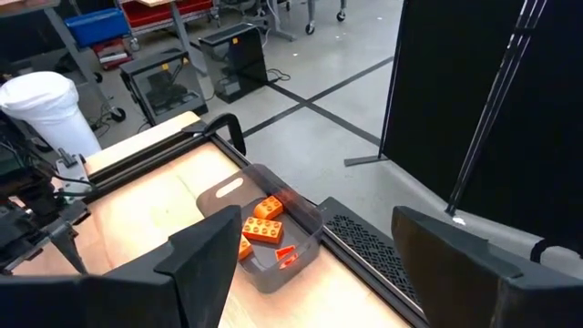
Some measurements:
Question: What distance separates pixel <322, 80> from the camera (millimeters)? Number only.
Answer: 2654

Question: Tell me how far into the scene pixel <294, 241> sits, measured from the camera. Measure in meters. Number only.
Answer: 0.507

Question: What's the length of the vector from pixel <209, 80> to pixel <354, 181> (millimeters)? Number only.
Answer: 1901

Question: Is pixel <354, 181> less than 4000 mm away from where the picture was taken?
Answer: yes

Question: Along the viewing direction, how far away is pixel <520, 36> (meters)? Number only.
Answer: 0.948

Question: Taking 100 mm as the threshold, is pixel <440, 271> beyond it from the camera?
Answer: no

